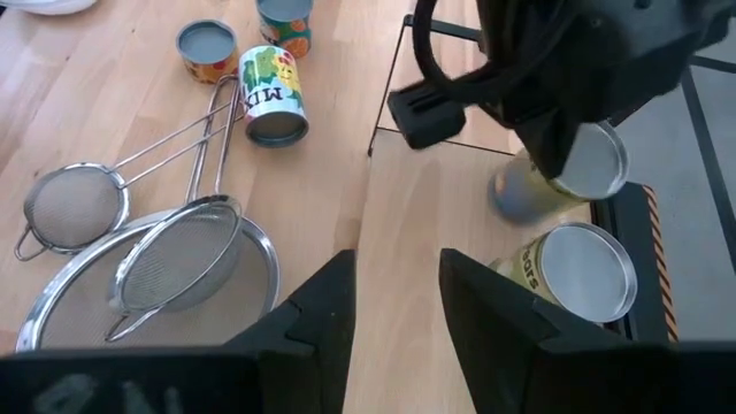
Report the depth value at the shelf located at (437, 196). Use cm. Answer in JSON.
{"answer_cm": 36.2}
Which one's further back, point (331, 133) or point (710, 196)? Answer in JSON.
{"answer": "point (710, 196)"}
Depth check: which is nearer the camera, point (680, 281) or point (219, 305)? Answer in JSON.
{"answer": "point (219, 305)"}
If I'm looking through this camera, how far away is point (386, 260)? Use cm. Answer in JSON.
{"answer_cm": 33.1}
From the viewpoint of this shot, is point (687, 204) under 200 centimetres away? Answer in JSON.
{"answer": true}
